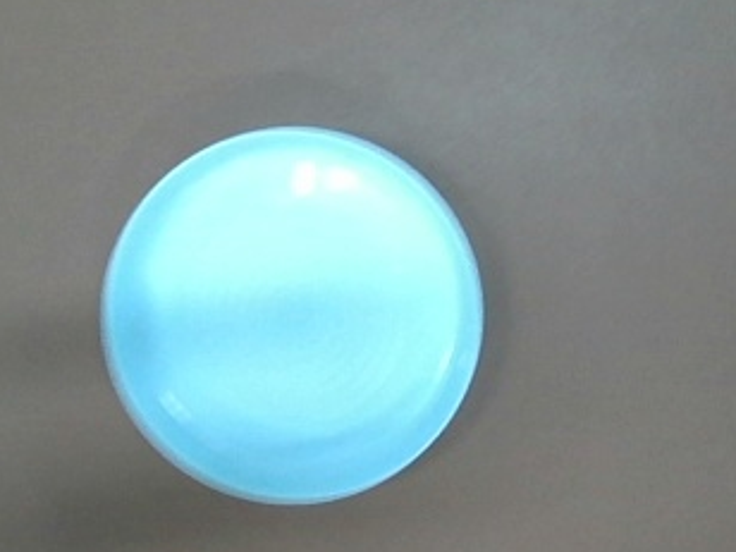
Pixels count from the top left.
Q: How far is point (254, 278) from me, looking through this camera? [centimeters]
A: 47.0 centimeters
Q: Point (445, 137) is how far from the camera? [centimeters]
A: 46.3 centimeters
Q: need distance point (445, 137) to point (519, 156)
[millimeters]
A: 38 millimeters
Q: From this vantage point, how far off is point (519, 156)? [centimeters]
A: 46.4 centimeters
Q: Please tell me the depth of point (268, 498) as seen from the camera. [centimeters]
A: 47.0 centimeters
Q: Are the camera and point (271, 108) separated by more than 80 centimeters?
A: no
